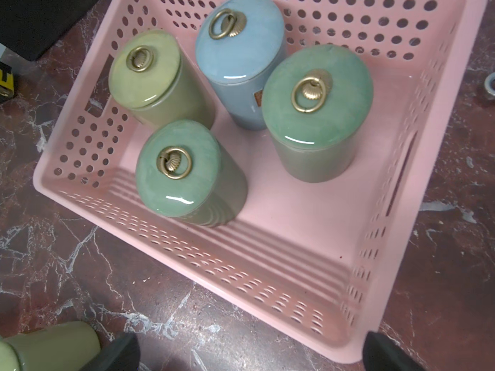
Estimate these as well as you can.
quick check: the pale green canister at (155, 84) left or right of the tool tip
left
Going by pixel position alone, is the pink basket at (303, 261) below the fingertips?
no
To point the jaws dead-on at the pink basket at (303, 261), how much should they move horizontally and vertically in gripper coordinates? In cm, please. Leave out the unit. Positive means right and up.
(5.3, -6.3)
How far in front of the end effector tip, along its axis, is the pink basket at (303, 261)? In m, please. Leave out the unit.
0.130
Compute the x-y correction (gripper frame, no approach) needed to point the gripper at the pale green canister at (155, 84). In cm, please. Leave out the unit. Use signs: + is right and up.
(-8.7, 8.5)
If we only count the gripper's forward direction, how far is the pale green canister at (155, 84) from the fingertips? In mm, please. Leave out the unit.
175
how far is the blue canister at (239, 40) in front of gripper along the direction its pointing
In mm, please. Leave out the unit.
165
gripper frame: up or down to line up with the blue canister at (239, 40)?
up
